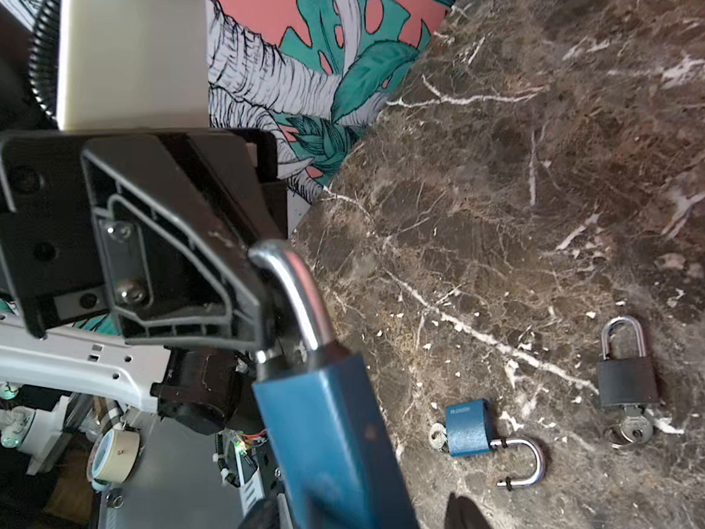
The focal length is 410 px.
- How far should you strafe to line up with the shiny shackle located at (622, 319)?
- right by 18.5 centimetres
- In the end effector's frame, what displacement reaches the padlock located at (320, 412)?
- left by 0.7 centimetres, up by 2.7 centimetres and forward by 0.4 centimetres
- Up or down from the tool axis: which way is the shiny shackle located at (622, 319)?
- down
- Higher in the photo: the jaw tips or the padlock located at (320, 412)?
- the padlock located at (320, 412)
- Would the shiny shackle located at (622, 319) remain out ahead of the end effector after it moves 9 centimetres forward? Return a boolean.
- true
